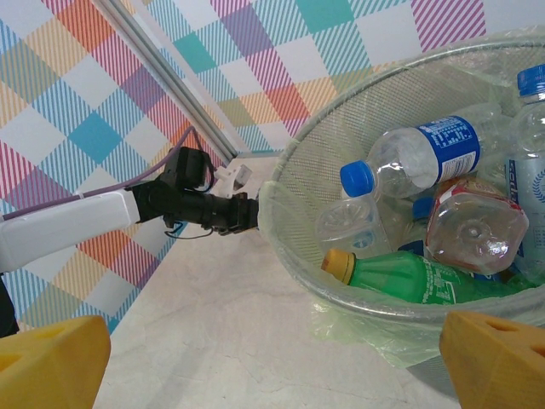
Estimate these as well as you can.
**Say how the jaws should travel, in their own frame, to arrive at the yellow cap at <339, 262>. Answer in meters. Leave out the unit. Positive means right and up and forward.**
(0.05, -0.07, 0.13)

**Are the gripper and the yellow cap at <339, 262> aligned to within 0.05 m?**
Nope

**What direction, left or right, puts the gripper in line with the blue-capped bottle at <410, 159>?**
right

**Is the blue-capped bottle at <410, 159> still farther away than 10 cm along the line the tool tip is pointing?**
Yep

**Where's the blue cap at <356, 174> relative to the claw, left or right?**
right

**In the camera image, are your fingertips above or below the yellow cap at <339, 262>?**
Below

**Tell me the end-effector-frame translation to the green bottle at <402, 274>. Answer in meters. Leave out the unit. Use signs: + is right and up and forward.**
(0.09, -0.08, 0.12)

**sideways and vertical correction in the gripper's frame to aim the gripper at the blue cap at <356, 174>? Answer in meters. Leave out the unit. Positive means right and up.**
(0.07, -0.03)

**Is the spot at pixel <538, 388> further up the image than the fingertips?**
Nope

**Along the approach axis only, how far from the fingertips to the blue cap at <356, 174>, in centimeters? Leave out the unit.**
20

